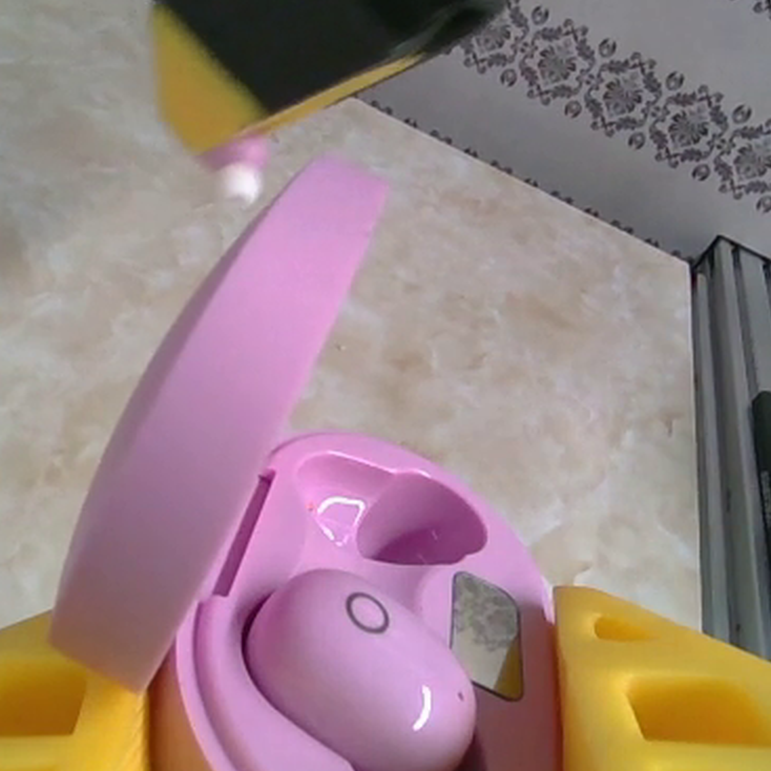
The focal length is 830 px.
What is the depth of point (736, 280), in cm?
66.1
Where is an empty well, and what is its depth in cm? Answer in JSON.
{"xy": [417, 524], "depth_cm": 10.5}
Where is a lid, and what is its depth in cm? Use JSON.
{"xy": [251, 303], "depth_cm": 6.3}
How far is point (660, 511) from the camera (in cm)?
42.7
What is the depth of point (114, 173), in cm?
47.8
